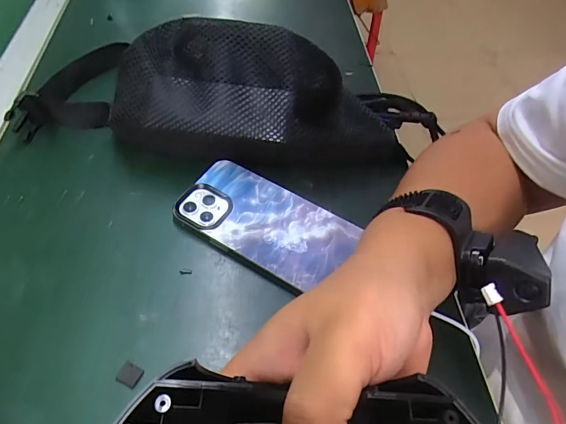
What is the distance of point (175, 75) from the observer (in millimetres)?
320

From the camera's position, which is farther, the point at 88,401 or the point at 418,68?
the point at 418,68

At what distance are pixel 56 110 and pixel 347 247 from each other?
0.294m

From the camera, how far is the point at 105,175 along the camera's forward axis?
13.24 inches

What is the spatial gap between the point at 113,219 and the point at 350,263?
0.212 m

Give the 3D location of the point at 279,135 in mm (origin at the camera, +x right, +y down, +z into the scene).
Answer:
(-3, -63, 315)

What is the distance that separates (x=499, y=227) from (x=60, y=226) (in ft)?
1.137

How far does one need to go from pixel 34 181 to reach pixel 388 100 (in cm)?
35.2

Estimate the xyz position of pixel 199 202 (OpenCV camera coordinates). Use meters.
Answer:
(-0.072, -0.008, 0.322)

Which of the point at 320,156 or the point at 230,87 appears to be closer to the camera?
the point at 230,87

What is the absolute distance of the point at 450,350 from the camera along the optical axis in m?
0.282

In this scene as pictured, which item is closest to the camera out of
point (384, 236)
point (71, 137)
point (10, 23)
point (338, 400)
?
point (338, 400)

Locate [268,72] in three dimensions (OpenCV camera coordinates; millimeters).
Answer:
(-12, -113, 311)

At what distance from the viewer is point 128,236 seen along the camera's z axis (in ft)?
0.996

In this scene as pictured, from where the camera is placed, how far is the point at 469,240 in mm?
237

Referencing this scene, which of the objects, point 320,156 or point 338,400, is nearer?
point 338,400

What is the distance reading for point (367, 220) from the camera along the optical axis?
1.455 ft

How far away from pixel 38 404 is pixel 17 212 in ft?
0.521

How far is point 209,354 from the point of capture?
0.847 feet

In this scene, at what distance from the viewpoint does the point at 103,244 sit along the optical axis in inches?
11.72

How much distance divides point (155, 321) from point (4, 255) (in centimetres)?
13.3

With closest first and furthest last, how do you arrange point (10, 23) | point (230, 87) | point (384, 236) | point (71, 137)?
point (384, 236) < point (230, 87) < point (71, 137) < point (10, 23)

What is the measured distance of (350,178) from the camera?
399mm
